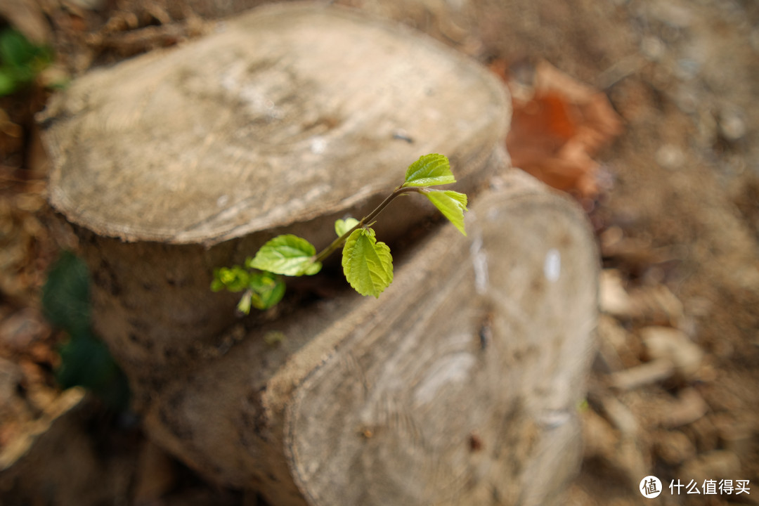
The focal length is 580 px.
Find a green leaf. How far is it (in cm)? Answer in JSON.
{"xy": [67, 294], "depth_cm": 31.8}
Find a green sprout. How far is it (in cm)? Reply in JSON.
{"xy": [352, 242], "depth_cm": 17.4}
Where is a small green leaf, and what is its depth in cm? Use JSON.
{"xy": [287, 256], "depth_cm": 20.4}
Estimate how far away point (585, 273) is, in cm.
30.4
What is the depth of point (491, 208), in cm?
26.4
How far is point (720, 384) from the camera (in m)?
0.415
